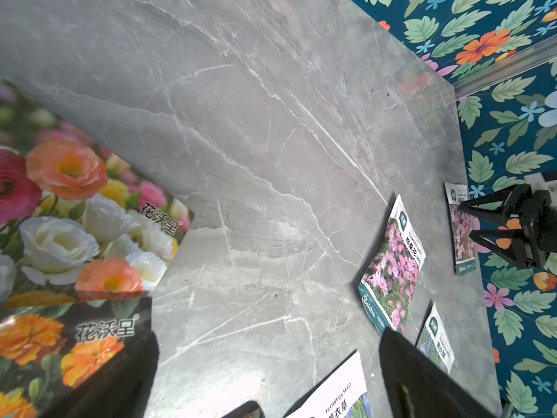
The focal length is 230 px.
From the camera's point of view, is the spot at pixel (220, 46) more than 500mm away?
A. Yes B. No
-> B.
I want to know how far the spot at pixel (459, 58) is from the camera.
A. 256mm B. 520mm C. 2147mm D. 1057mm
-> B.
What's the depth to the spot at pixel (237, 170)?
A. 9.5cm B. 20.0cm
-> B.
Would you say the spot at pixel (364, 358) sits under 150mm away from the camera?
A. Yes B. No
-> B.
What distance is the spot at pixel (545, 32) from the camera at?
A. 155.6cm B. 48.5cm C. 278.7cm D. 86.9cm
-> B.
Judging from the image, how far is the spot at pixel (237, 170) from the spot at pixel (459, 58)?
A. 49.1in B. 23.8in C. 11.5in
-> B.
